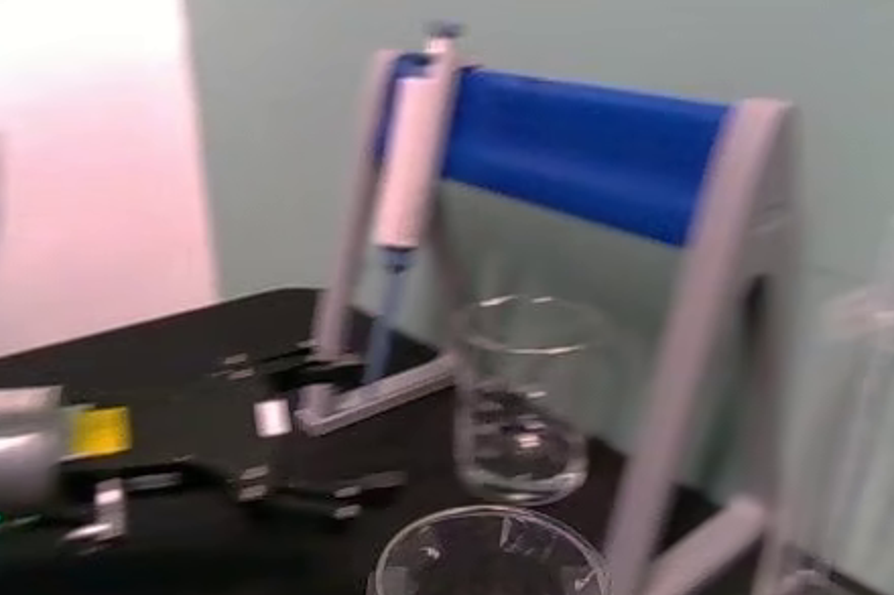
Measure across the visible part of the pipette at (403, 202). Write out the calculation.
Actual size: about 3.3 cm
Endpoints: (378, 198), (430, 207)
Size in pixels = sqrt((430 - 378)^2 + (207 - 198)^2) = 53 px
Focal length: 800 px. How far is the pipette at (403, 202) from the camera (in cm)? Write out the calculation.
Distance from the camera = focal length * actual size / size in pixels = 800 * 3.3 / 53 = 49.8 cm
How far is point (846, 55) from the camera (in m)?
0.401
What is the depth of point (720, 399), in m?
0.518
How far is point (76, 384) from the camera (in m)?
0.672
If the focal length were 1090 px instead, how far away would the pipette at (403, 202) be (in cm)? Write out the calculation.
Distance from the camera = focal length * actual size / size in pixels = 1090 * 3.3 / 53 = 67.9 cm
